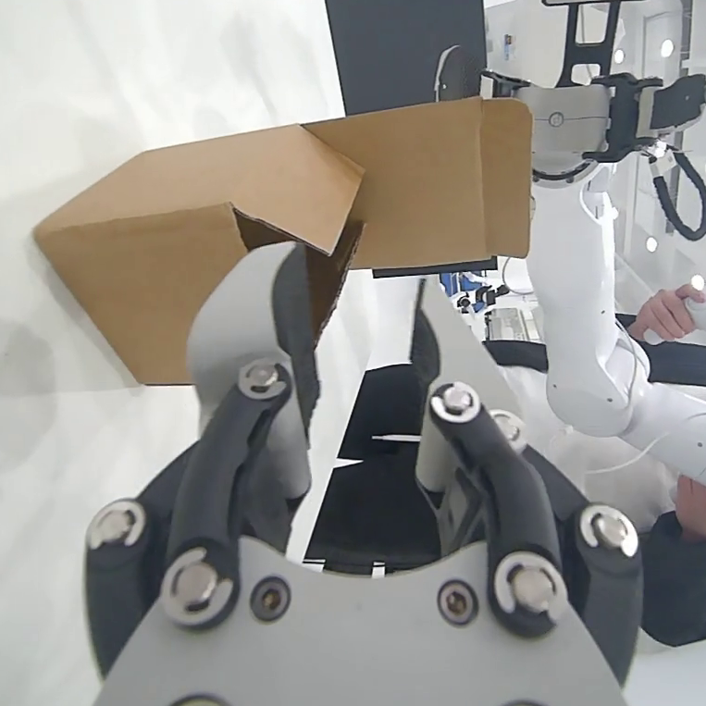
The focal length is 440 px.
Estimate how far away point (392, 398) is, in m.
0.86
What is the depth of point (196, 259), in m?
0.15
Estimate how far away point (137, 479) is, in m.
0.20
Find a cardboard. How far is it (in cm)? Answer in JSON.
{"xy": [417, 185], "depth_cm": 20.1}
